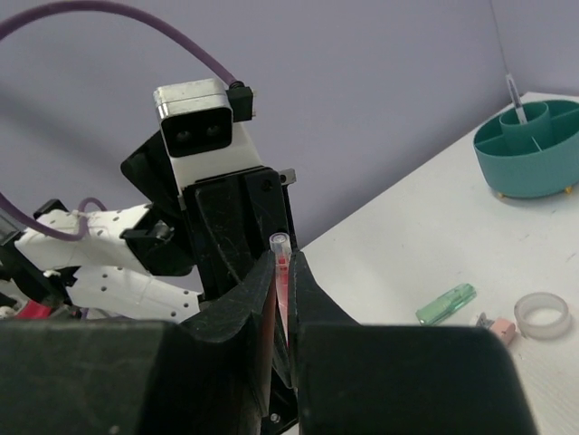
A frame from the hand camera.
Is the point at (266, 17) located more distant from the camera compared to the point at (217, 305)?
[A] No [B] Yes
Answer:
B
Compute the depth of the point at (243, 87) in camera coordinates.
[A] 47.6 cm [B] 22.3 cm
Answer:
B
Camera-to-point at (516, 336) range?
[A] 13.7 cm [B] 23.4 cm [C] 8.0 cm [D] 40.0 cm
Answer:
D
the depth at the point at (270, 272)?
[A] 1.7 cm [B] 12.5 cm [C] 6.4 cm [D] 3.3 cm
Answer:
B
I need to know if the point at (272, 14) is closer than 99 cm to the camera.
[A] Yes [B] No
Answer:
A
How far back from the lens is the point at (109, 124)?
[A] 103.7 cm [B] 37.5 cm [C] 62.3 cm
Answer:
C
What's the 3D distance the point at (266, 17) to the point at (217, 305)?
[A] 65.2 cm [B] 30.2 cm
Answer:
A
